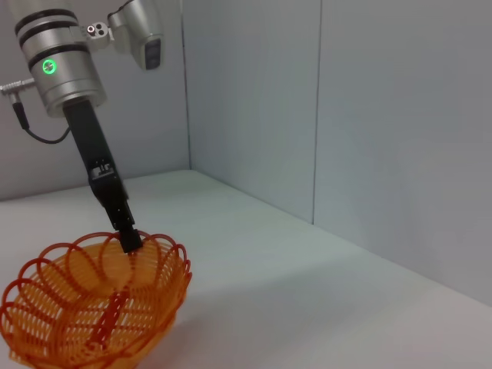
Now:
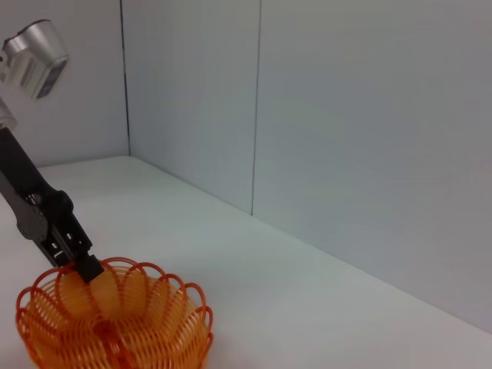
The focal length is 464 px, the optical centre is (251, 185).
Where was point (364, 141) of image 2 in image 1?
[426, 148]
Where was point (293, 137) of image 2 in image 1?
[352, 146]
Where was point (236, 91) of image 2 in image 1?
[294, 103]
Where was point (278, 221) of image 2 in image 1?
[338, 228]
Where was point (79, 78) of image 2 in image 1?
[144, 96]
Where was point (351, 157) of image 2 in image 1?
[413, 164]
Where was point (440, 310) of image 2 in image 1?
out of view
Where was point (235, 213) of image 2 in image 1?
[294, 221]
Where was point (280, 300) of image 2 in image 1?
[345, 304]
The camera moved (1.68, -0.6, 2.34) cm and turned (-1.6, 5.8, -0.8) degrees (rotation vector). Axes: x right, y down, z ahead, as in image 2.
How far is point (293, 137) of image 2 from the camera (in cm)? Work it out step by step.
In image 1: (352, 146)
Lens distortion: small
Without the rotation = (352, 146) rotated by (1.6, -5.8, 0.8) degrees = (305, 135)
Shift in x = 305 − 293 = 12 px
Pixels from centre = 305 − 251 = 54 px
Depth = (focal length × move right − pixels from centre × move ahead) / shift = (464 × 1.68 − 54 × 2.34) / 12 = (779.52 − 126.36) / 12 = 653.16 / 12 = 54.4 cm
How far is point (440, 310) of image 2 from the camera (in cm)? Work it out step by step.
In image 1: out of view, so can't triangulate
Depth ≈ 45.3 cm
